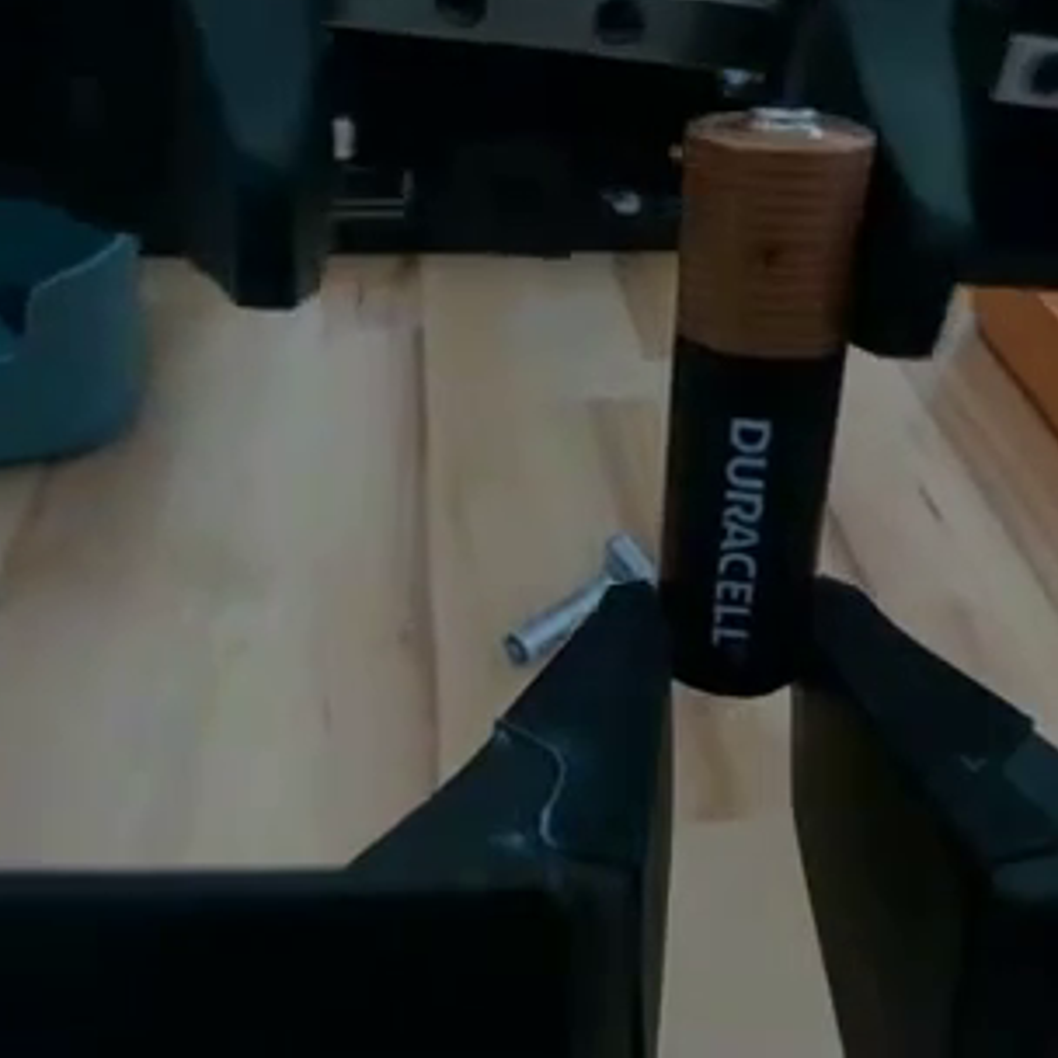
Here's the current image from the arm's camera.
How wide should I open the fingers to get around the black-and-copper battery at (x=774, y=158)? Answer in mm. Leave out the unit.
=> 14
Distance of the black-and-copper battery at (x=774, y=158) from the lens? Answer in mm. Leave out the unit.
=> 86
Let me know the length of the black-and-copper battery at (x=774, y=158). Answer in mm. Leave out the unit.
=> 51
